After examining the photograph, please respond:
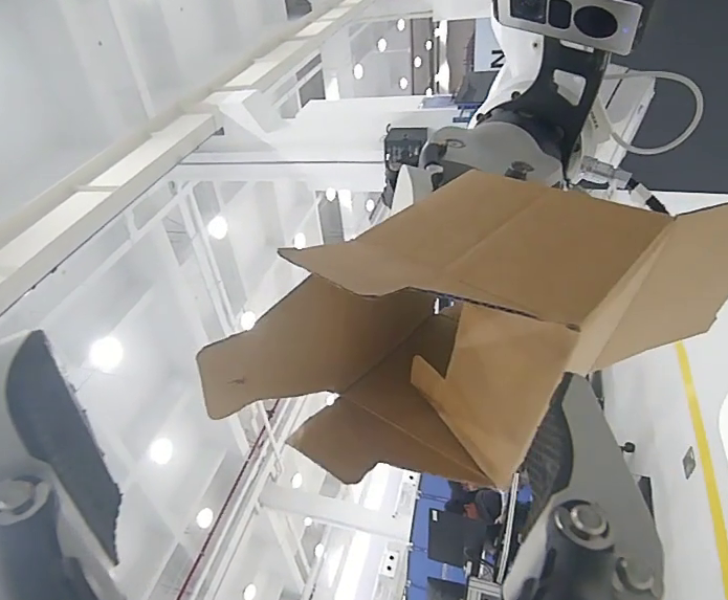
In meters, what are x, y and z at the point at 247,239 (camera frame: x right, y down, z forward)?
(-2.251, -1.181, 9.735)

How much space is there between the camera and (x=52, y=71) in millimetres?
7144

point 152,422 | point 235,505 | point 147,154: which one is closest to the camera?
point 147,154

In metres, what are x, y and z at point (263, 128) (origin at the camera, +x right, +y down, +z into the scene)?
(-1.634, -2.782, 8.298)

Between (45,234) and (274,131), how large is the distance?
13.145 ft

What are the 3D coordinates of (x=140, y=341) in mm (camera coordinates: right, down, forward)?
(-3838, 699, 8276)

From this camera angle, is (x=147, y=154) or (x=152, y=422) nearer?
(x=147, y=154)

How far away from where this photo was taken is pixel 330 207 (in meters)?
11.57

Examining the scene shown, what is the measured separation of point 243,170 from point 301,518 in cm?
723.4

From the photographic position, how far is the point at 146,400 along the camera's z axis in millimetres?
8459

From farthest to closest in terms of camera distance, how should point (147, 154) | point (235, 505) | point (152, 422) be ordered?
point (235, 505), point (152, 422), point (147, 154)

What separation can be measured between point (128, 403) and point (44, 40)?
224.14 inches

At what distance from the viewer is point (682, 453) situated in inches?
99.02

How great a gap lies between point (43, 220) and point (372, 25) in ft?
29.16

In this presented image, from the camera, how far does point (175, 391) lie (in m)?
9.01

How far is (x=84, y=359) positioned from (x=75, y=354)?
0.16m

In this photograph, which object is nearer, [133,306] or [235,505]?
[133,306]

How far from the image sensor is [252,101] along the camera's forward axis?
323.04 inches

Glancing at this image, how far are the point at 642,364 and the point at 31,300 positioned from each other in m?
7.12

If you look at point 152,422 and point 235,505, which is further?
point 235,505

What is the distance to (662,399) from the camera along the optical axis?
9.547ft

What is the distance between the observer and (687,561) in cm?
220.8

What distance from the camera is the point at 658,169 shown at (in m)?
1.04
